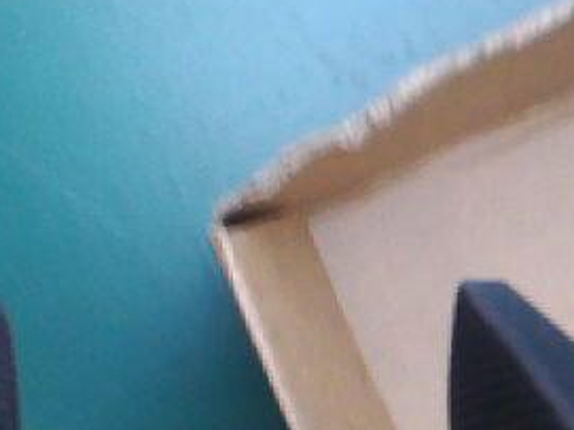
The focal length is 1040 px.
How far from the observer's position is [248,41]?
13.26 inches

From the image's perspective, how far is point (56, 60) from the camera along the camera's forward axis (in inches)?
13.39

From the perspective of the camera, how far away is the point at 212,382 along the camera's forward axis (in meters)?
0.334

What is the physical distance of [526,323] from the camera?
108 mm

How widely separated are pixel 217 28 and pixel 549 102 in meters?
0.108

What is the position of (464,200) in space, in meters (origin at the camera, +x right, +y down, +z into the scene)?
(0.055, -0.005, 0.332)

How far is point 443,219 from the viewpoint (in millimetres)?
332

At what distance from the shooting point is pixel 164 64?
33.8cm

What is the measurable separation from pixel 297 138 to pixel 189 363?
7.8cm

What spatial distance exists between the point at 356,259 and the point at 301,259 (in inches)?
1.03

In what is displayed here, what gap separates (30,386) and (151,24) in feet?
0.402

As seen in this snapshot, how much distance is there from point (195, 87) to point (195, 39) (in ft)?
0.053

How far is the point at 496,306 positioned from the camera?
0.112 metres

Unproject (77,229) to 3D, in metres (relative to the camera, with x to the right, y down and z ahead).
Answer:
(-0.068, 0.005, 0.337)

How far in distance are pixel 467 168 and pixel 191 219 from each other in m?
0.088

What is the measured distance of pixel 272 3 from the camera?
0.337m

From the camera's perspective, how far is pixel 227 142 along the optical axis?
13.21 inches

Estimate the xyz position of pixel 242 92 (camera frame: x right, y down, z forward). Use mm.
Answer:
(-14, -40, 336)
